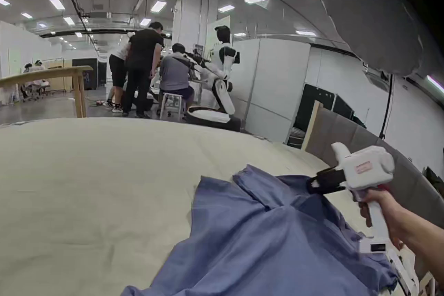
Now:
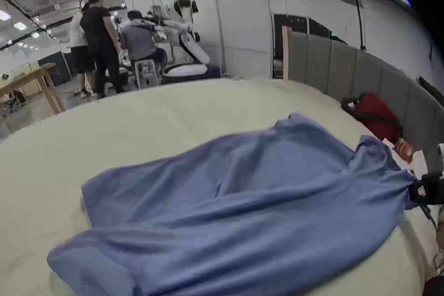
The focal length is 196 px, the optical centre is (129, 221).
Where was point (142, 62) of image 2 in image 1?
[170, 95]
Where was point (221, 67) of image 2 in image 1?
[242, 121]
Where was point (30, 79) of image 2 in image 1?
[64, 74]
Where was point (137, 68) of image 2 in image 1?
[164, 99]
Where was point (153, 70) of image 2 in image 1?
[178, 105]
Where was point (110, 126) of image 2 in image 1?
[140, 149]
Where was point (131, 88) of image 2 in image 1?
[153, 116]
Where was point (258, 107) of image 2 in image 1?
[280, 173]
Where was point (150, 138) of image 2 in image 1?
[182, 174]
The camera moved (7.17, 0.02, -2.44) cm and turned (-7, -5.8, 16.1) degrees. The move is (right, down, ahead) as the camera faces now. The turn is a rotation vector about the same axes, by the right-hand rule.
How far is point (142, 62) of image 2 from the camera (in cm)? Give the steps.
In image 1: (170, 95)
Lens distortion: too large to triangulate
Depth by eye: about 220.7 cm
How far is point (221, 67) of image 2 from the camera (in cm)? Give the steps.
In image 1: (242, 121)
Lens distortion: too large to triangulate
Depth by eye: about 237.9 cm
